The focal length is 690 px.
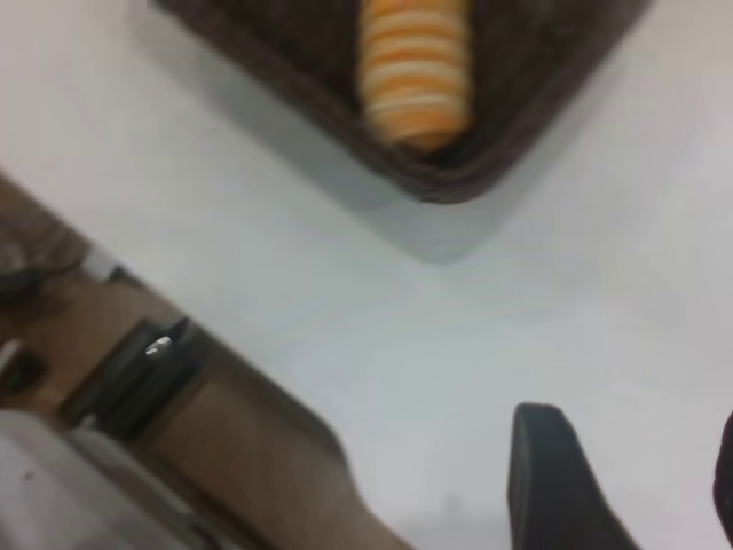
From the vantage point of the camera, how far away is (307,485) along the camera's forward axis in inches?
49.88

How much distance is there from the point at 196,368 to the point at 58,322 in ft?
0.982

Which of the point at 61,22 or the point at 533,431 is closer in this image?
the point at 533,431

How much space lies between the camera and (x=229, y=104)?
461 mm

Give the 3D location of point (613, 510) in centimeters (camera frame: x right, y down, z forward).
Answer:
(13.6, 12.4, 38.0)

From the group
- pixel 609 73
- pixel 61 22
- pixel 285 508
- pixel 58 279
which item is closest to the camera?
pixel 609 73

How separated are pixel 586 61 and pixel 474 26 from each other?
0.432 ft

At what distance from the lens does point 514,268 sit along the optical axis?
1.375 ft

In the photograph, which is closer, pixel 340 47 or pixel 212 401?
pixel 340 47

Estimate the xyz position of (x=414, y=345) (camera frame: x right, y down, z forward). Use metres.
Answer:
(0.032, 0.038, 0.410)

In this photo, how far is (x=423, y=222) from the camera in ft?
1.412

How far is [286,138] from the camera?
45.2 centimetres

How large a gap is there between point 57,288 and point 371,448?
118.9cm

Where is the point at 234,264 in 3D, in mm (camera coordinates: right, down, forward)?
(-78, -10, 430)

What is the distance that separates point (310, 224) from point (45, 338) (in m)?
1.132

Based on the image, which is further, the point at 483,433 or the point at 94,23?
the point at 94,23

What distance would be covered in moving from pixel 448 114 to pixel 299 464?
3.314 ft

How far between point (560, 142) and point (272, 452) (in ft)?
3.225

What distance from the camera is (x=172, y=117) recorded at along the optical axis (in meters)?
0.461

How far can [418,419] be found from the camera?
39.8cm

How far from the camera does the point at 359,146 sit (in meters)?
0.345

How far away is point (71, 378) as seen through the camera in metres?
1.360

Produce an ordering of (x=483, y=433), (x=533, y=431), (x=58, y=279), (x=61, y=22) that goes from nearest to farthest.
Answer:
(x=533, y=431), (x=483, y=433), (x=61, y=22), (x=58, y=279)
